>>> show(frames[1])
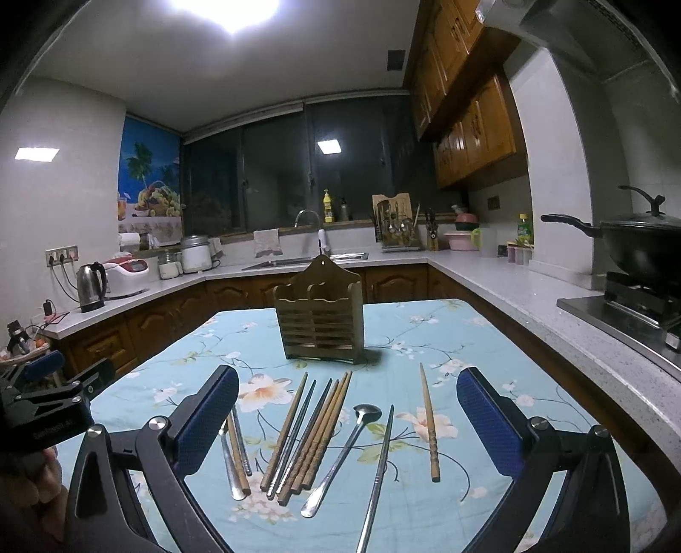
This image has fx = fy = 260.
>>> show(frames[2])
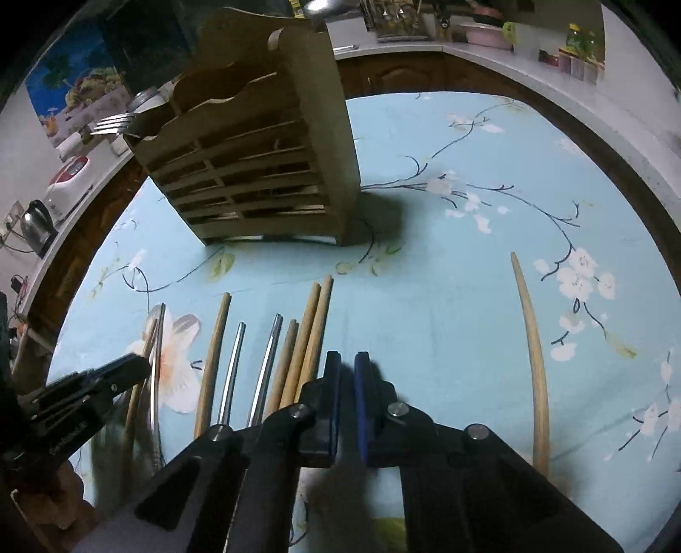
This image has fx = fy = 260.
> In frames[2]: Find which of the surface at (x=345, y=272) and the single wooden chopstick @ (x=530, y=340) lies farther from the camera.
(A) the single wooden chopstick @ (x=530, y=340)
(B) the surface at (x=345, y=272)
(B) the surface at (x=345, y=272)
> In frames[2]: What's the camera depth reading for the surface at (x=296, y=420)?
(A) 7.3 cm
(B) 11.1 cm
(A) 7.3 cm
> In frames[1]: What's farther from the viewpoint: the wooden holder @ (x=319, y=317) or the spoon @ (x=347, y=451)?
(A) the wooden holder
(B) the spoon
(A) the wooden holder
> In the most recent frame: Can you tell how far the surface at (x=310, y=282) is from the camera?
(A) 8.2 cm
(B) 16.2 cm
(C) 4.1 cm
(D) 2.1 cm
(B) 16.2 cm
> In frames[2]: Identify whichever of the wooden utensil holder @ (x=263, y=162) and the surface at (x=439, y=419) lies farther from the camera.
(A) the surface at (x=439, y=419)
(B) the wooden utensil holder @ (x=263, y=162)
(B) the wooden utensil holder @ (x=263, y=162)
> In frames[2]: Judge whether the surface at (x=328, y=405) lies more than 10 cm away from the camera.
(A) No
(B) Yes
(A) No
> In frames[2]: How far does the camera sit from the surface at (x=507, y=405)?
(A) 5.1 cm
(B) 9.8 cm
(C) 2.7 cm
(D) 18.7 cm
(B) 9.8 cm
